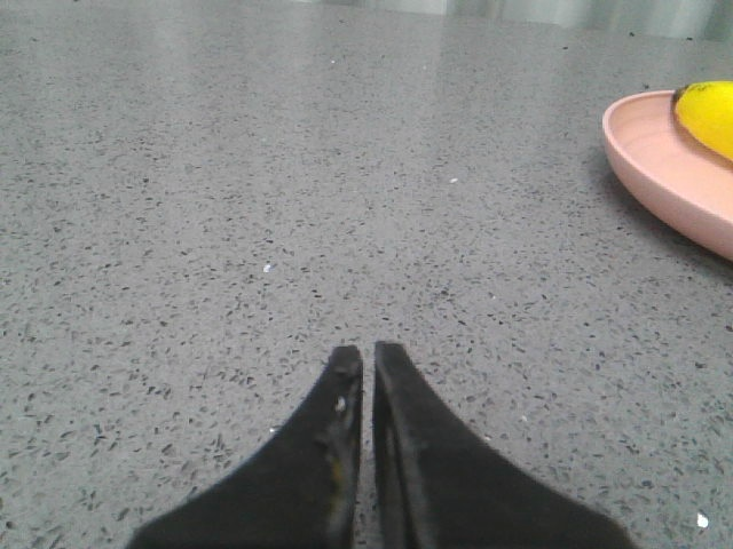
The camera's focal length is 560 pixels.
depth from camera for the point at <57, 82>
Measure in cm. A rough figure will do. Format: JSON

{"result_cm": 37}

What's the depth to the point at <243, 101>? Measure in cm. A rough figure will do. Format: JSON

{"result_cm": 37}

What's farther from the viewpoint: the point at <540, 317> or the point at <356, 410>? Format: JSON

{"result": "point at <540, 317>"}

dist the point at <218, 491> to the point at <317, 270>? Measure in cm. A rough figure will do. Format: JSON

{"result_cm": 16}

